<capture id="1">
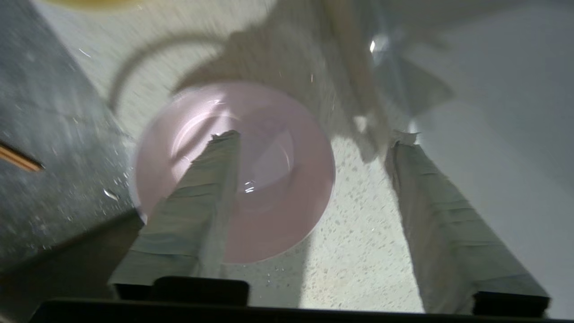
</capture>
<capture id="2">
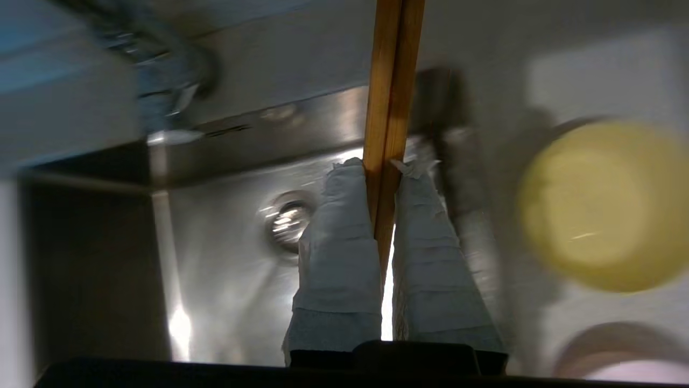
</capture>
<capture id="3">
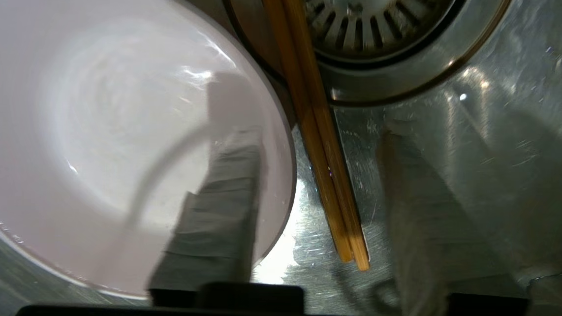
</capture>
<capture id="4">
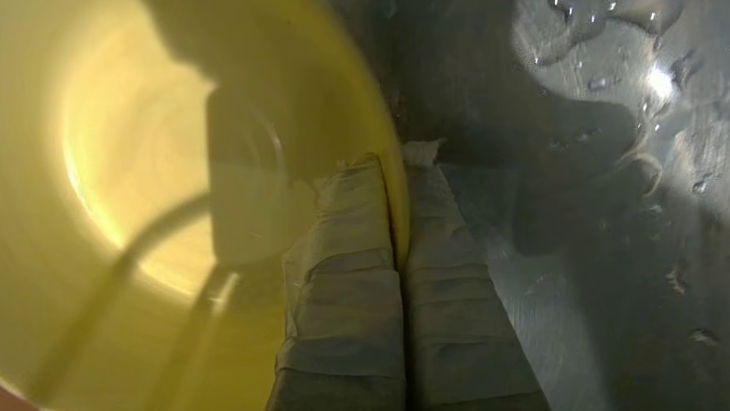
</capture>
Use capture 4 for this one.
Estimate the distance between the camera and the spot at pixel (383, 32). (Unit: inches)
roughly 5.7 in

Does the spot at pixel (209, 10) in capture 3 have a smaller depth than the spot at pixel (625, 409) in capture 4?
yes

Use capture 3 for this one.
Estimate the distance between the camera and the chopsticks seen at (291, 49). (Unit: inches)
roughly 5.1 in

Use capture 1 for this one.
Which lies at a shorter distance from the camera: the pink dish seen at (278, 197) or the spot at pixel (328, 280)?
the pink dish seen at (278, 197)

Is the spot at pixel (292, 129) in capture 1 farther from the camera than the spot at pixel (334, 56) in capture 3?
yes

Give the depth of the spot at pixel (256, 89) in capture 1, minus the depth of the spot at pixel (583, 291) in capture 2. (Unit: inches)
-2.9 in

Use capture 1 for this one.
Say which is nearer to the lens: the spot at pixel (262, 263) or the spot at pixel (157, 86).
the spot at pixel (157, 86)

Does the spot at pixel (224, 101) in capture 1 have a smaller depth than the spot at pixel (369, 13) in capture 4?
no

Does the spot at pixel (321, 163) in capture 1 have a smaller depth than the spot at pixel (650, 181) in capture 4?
no

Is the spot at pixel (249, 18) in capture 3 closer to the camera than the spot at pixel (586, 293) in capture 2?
yes

